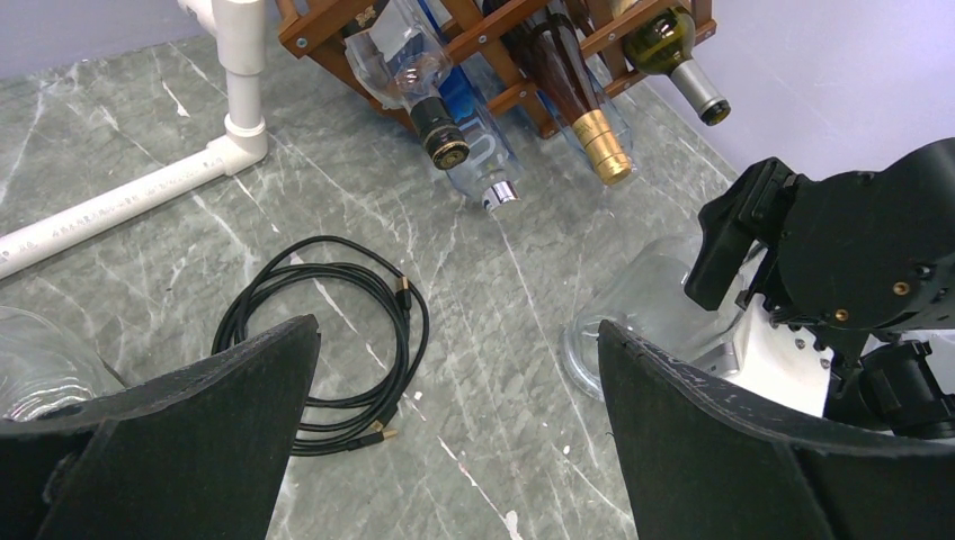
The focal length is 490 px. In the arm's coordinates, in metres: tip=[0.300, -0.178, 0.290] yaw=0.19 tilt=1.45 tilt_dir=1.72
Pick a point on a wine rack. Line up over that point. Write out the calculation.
Wine rack: at (310, 30)
Where the gripper would land: (361, 476)
Error right in the image ≈ -0.091 m
Error up in the image ≈ 0.264 m
Image right, in the arm's axes = (cos(yaw), sin(yaw)) = (cos(0.19), sin(0.19)) = (0.982, 0.189)
Image up, in the arm's axes = (-sin(yaw), cos(yaw)) = (-0.189, 0.982)
Move = error right × image right + error up × image up = -0.091 × (0.982, 0.189) + 0.264 × (-0.189, 0.982) = (-0.139, 0.242) m
Goal = tip + move = (0.300, -0.178) + (-0.139, 0.242) = (0.161, 0.064) m
Distance to move = √((-0.139)² + 0.242²) = 0.279 m
Lined up already (within 0.02 m)? 0.279 ≥ 0.02, so no
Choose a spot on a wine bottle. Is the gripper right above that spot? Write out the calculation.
Wine bottle: at (542, 44)
Where the gripper would land: (361, 476)
Error right in the image ≈ 0.099 m
Error up in the image ≈ 0.351 m
Image right, in the arm's axes = (cos(yaw), sin(yaw)) = (cos(0.19), sin(0.19)) = (0.982, 0.189)
Image up, in the arm's axes = (-sin(yaw), cos(yaw)) = (-0.189, 0.982)
Move = error right × image right + error up × image up = 0.099 × (0.982, 0.189) + 0.351 × (-0.189, 0.982) = (0.031, 0.363) m
Goal = tip + move = (0.300, -0.178) + (0.031, 0.363) = (0.331, 0.185) m
Distance to move = √(0.031² + 0.363²) = 0.364 m
Lined up (within 0.02 m)? 0.364 ≥ 0.02, so no
